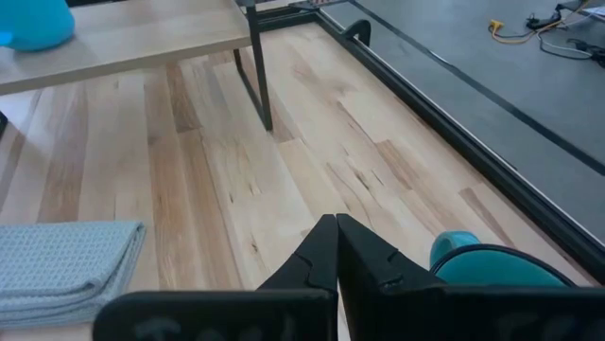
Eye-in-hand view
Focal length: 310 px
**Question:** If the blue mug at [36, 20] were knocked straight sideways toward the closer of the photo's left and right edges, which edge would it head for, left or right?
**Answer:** left

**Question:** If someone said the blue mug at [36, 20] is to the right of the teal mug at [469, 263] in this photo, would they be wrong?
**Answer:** yes

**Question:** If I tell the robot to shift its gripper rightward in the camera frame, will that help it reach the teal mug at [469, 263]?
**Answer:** yes

